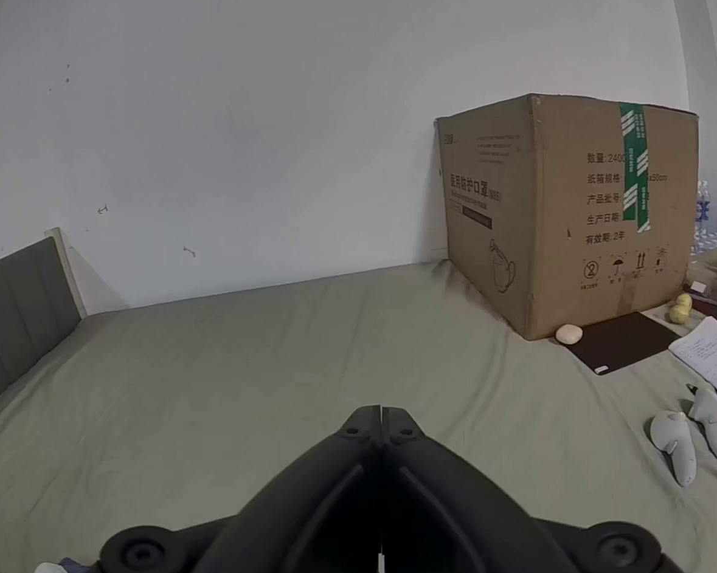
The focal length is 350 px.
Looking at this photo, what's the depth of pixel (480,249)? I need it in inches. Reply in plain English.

Roughly 34.7 inches.

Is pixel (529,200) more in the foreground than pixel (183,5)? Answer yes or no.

Yes

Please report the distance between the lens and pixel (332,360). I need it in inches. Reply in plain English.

Roughly 28.0 inches.

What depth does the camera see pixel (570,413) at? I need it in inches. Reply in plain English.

Its depth is about 17.9 inches.

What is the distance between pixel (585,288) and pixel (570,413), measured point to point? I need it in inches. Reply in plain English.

Best guess: 11.8 inches.

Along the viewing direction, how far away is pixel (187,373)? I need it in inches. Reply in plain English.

28.3 inches from the camera.

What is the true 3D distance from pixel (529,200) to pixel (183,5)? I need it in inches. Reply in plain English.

Best guess: 48.9 inches.

